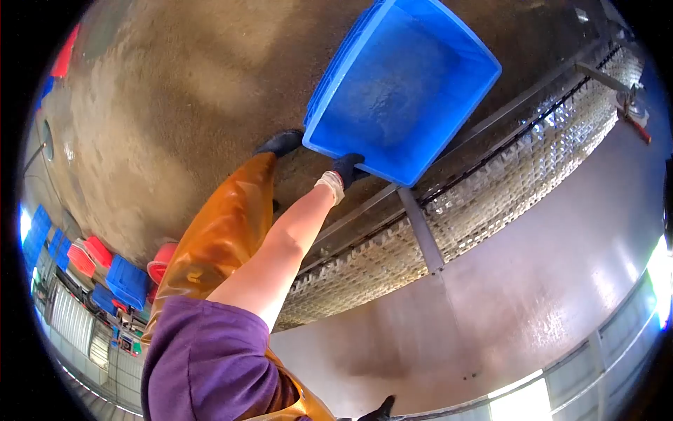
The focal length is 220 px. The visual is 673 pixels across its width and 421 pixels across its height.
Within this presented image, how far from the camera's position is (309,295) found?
1295mm

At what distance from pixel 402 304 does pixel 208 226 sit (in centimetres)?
57.3

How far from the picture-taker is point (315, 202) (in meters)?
0.406

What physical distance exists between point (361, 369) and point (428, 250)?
43.8 cm

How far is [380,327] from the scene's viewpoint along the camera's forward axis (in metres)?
0.590

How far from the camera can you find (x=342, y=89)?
0.567 meters

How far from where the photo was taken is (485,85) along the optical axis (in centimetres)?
42.4

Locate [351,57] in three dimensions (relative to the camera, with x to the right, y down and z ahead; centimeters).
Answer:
(-0.1, -44.3, 52.1)

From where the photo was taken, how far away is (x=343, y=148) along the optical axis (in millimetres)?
585

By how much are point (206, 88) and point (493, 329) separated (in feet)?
4.008

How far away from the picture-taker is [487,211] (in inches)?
36.48

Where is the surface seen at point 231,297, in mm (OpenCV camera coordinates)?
(-122, 89, 180)

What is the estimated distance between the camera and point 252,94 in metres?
0.681

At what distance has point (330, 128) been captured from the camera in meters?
0.575

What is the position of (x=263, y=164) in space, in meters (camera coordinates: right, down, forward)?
(-0.294, -0.147, 0.661)
